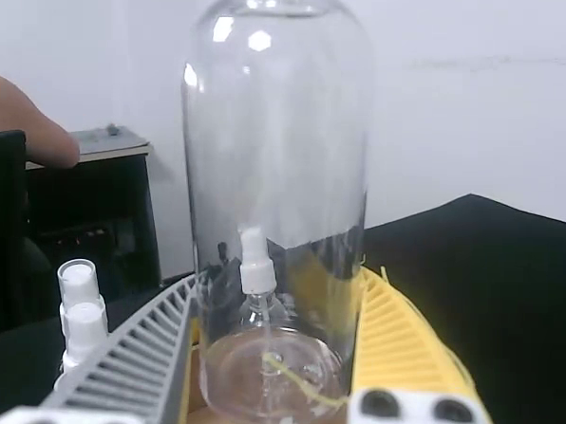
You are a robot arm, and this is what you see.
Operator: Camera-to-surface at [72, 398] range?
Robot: 10.2cm
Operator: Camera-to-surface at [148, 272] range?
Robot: 165.1cm
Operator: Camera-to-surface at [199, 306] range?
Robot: 14.2cm
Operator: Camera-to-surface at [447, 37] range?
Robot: 70.4cm
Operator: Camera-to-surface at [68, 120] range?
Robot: 151.8cm
